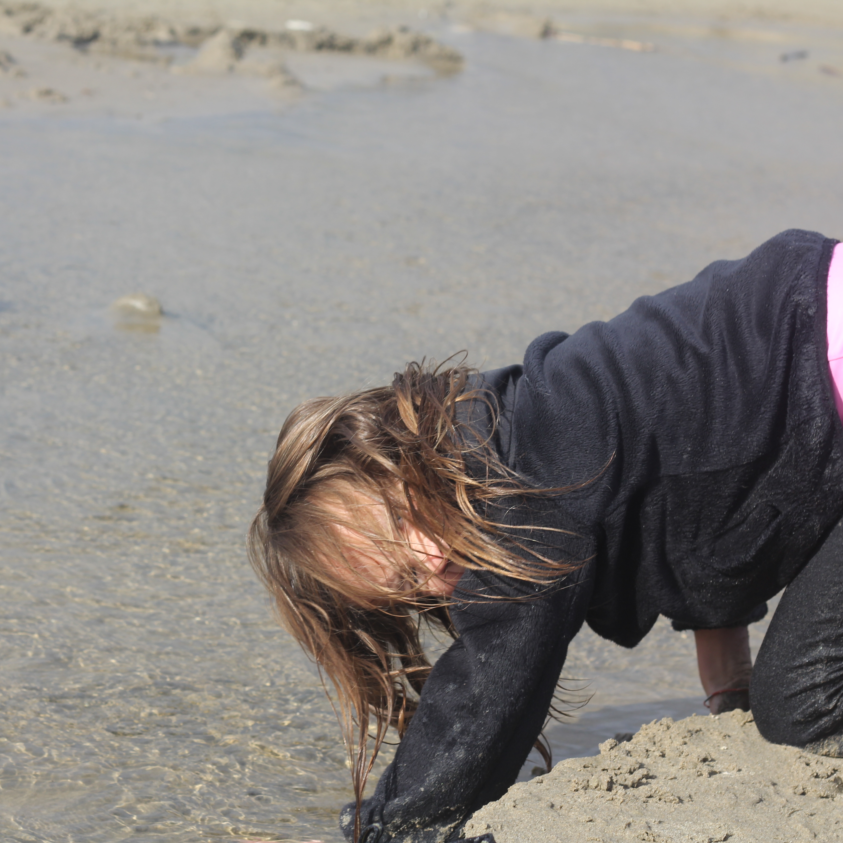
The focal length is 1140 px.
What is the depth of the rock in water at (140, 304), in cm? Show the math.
Opposite edges: (112, 304), (162, 308)
Real span ≈ 17.7 cm
Span in the image = √((162 − 112)² + (308 − 304)²) = 50 px
Depth = focal length × real span / span in the image = 1140 × 17.7 / 50 = 403.6 cm
